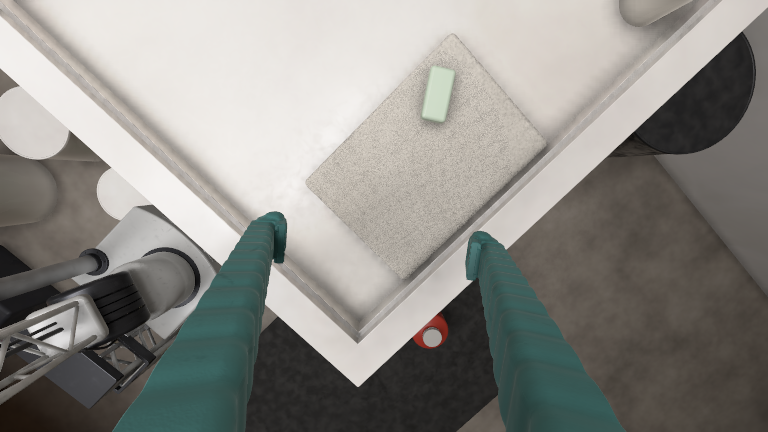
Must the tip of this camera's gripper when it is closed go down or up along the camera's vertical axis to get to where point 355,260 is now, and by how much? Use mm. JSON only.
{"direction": "down", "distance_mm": 69}

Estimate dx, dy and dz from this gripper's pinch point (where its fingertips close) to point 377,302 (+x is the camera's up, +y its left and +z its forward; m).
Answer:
(-0.165, 0.008, 0.320)

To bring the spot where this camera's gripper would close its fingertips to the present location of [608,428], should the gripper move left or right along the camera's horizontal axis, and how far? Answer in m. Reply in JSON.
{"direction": "right", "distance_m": 0.061}

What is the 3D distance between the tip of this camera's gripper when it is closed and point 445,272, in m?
0.297

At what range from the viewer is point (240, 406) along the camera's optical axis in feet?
0.249

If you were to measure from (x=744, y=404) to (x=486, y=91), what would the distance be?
2644 millimetres

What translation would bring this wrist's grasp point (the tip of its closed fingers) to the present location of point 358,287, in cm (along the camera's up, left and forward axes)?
(-13.0, 5.0, 31.4)

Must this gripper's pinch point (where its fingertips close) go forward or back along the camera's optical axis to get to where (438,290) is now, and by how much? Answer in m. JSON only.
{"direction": "forward", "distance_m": 0.258}

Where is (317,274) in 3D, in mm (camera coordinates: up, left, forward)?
(-128, 146, 609)

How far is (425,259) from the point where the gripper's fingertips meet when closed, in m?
0.311

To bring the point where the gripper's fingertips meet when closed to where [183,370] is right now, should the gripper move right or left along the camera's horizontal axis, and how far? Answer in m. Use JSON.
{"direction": "left", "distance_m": 0.045}

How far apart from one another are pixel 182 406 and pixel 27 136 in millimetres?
1778

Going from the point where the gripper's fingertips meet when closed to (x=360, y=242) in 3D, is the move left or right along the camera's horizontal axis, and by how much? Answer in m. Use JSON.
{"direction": "left", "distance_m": 0.044}

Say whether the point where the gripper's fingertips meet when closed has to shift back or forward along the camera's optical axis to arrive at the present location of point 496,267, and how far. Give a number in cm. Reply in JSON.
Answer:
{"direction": "back", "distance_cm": 10.8}

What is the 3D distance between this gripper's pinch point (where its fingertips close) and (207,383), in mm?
236

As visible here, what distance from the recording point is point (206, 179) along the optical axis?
574mm

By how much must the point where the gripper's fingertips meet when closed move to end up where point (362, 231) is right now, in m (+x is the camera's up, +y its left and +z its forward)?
(-0.003, 0.038, 0.276)

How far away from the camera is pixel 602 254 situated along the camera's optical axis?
1512mm

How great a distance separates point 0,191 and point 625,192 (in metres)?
2.901

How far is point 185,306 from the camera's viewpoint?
924 mm
